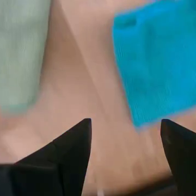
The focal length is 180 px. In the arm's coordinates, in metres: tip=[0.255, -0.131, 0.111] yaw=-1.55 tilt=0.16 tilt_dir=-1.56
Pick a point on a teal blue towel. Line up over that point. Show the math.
Teal blue towel: at (173, 60)
Where the gripper would land: (106, 77)
Offset right in the picture ≈ 0.079 m
Offset up in the picture ≈ 0.021 m
Picture right, in the arm's axes = (cos(yaw), sin(yaw)) = (cos(-1.55), sin(-1.55)) = (0.021, -1.000)
Picture up, in the arm's axes = (-sin(yaw), cos(yaw)) = (1.000, 0.021)
Move = offset right × picture right + offset up × picture up = 0.079 × (0.021, -1.000) + 0.021 × (1.000, 0.021) = (0.023, -0.079) m
Goal = tip + move = (0.255, -0.131) + (0.023, -0.079) = (0.278, -0.210) m
Length of the move = √(0.023² + (-0.079)²) = 0.082 m
Lined up before the move (within 0.02 m)? 0.082 ≥ 0.02, so no
